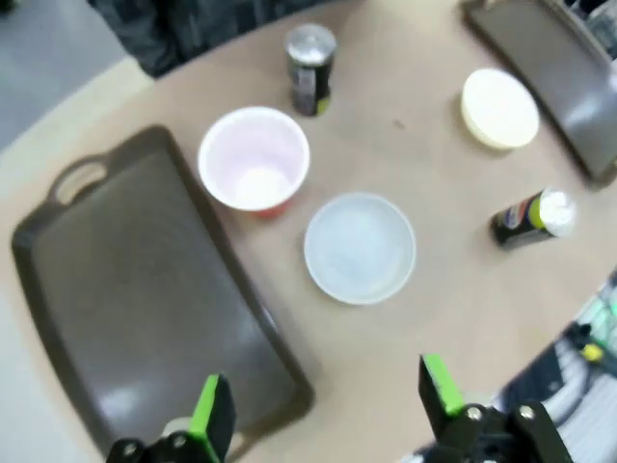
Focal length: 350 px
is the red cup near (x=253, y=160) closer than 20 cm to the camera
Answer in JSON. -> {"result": false}
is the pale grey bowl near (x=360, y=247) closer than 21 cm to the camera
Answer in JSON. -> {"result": false}
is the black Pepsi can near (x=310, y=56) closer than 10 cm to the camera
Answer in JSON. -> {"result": false}
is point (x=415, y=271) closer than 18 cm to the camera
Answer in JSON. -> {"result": false}
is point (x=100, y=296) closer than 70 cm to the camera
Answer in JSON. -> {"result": true}
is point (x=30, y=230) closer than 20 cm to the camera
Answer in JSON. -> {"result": false}
